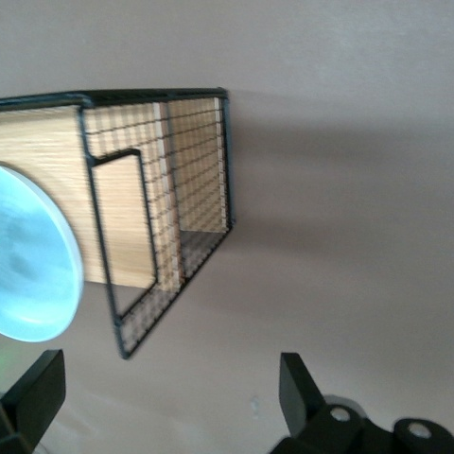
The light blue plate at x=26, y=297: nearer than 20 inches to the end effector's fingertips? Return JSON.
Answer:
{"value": true}
